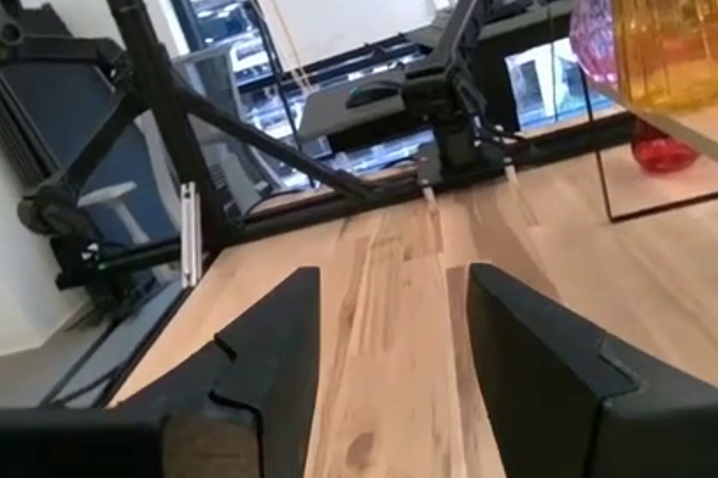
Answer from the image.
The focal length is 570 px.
Query: What lateral and vertical jog brings the TCP onto the line toward the yellow vase at (678, 51)?
Result: 6.6in to the right / 0.8in up
Query: how far do I still have to push forward to be even with the yellow vase at (678, 51)
Result: roughly 8.4in
